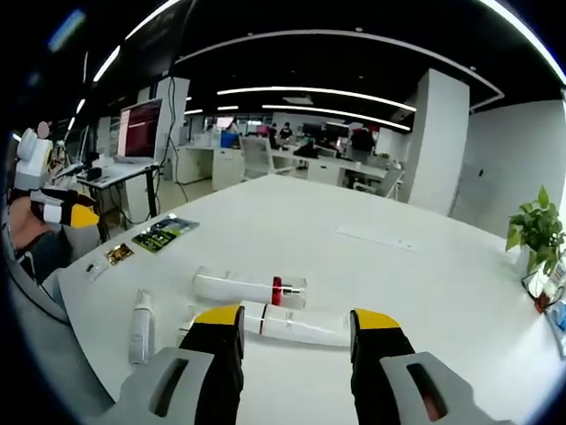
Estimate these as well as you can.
1. Camera-to-long tube near (x=296, y=326) range, in inches? Use a full sentence.
From the lens, the long tube near (x=296, y=326) is about 7.9 inches away.
2. The white table near (x=376, y=266): more than 20 inches from the lens or not? Yes or no?
No.
3. Given point (x=259, y=245) and point (x=189, y=310), return the one farther from the camera. Use a full sentence.
Out of point (x=259, y=245) and point (x=189, y=310), the one further from the camera is point (x=259, y=245).
